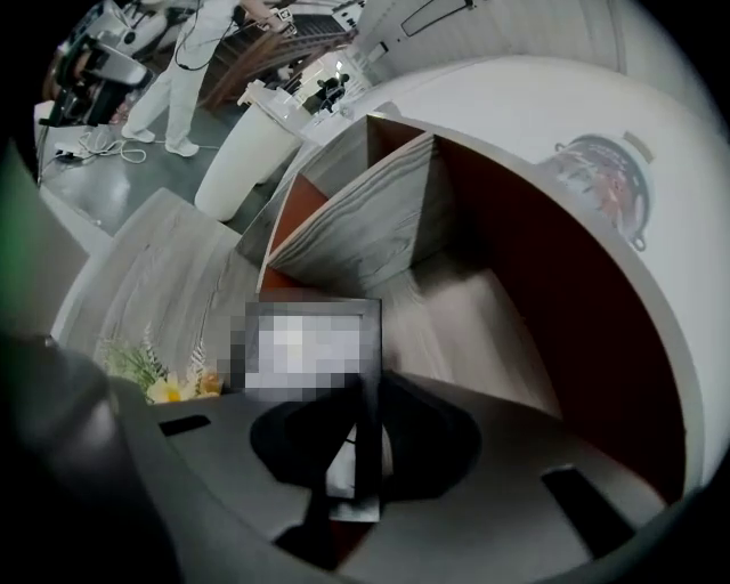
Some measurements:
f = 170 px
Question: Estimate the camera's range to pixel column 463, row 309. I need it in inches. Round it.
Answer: Around 7 in.

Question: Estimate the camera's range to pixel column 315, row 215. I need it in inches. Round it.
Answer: Around 6 in.

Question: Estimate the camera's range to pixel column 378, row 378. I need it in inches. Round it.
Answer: Around 4 in.

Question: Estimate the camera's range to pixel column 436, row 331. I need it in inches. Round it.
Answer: Around 7 in.

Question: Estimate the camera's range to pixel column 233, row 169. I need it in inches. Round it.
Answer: Around 26 in.

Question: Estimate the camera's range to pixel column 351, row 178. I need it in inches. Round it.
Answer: Around 15 in.

